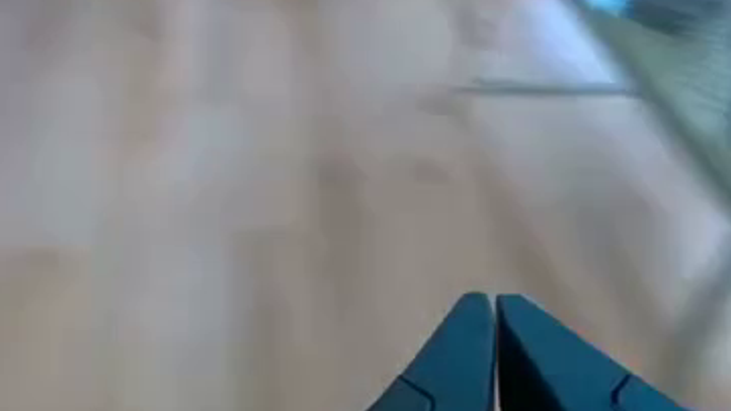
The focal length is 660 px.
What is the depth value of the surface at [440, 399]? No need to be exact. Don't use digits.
three inches
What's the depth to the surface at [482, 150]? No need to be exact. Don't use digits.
eighteen inches
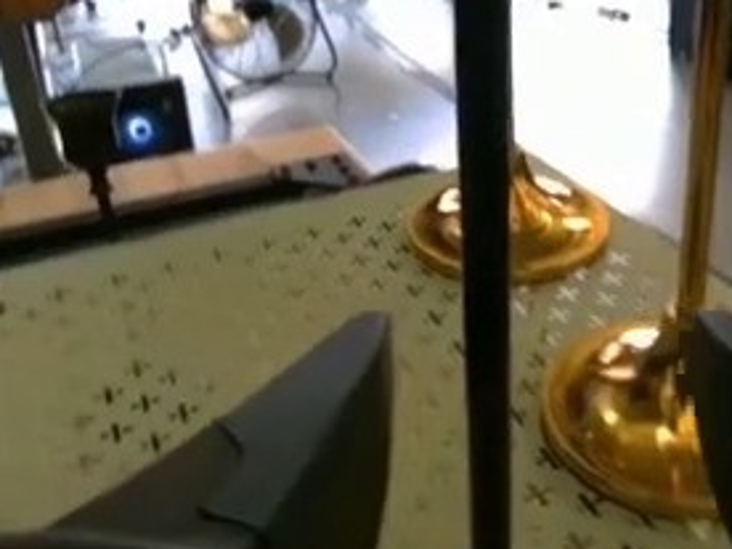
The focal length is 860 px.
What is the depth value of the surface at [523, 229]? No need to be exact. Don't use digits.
eleven inches
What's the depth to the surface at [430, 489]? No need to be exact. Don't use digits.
eight inches
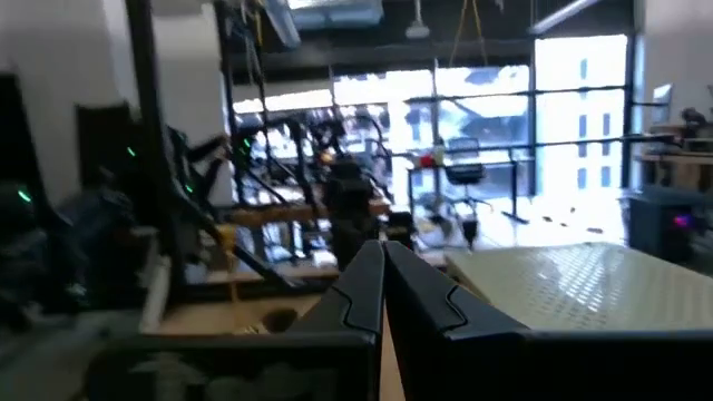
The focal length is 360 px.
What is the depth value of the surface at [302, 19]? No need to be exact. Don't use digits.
one hundred seventy-two inches
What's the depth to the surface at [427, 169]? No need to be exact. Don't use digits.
one hundred seventy-seven inches
